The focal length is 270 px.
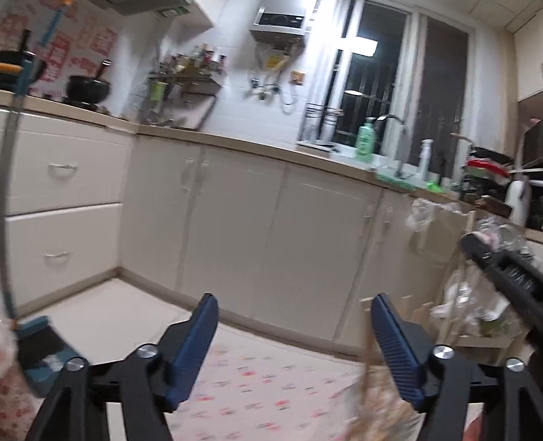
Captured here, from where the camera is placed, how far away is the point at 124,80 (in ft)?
4.834

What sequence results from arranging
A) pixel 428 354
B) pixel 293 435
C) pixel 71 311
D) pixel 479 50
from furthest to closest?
pixel 479 50 > pixel 71 311 > pixel 293 435 > pixel 428 354

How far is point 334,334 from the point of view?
106.1 cm

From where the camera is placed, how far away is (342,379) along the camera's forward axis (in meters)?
0.332

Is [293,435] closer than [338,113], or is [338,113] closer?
[293,435]

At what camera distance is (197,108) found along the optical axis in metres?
1.551

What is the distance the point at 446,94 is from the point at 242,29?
1468 millimetres

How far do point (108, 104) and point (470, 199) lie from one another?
213.0 cm

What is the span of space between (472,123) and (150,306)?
218.6 centimetres

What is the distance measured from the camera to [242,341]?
3.456ft

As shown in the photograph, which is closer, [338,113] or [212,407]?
[212,407]

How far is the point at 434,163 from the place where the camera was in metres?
1.370

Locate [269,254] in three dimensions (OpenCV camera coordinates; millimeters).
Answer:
(-8, 135, 1075)

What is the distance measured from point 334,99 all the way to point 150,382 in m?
1.772

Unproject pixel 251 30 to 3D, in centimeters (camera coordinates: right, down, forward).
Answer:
(-14.4, -115.5, 134.5)

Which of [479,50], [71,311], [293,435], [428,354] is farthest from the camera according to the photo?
[479,50]

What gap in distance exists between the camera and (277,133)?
155.5cm

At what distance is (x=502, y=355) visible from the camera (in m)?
0.692

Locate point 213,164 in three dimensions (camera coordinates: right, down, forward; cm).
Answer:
(-23.9, -22.9, 107.9)

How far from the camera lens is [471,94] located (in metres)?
1.356

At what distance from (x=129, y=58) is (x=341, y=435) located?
2089 mm

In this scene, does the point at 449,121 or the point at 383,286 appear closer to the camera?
the point at 383,286

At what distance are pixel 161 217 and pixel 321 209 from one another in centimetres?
70.8
